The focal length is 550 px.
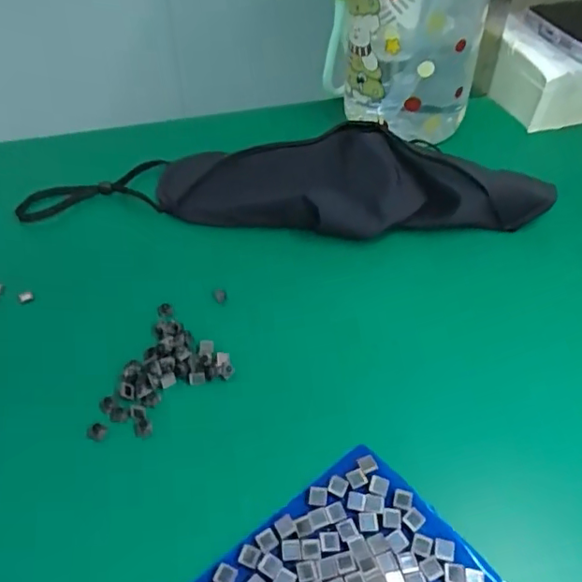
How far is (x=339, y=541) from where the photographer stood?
0.623 ft

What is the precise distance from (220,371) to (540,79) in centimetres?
28.2

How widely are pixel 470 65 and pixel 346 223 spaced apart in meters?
0.136

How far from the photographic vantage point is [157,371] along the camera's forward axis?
0.232m

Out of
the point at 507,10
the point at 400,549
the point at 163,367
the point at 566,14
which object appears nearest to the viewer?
the point at 400,549

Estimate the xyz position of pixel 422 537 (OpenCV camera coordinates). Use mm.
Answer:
(44, 82, 190)

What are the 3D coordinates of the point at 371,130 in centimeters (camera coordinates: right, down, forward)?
(4.6, -9.1, 30.7)

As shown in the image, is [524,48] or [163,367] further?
[524,48]

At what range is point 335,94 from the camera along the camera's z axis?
1.338 ft

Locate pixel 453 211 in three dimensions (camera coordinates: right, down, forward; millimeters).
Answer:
(85, -42, 287)

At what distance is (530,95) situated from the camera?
0.361 metres

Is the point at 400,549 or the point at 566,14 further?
the point at 566,14

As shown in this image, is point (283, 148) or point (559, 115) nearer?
point (283, 148)

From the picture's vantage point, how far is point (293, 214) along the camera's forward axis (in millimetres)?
295

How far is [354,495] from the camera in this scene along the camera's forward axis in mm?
200

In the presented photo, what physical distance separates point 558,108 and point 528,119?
20 mm

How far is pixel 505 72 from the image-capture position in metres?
0.377

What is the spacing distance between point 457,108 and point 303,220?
14.3 centimetres

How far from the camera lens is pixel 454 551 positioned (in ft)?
0.613

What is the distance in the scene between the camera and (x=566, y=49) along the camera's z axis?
0.354 m

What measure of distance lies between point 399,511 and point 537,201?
0.183 m

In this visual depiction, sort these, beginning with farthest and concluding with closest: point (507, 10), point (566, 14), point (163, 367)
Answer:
point (566, 14) > point (507, 10) > point (163, 367)

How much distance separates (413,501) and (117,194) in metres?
0.227
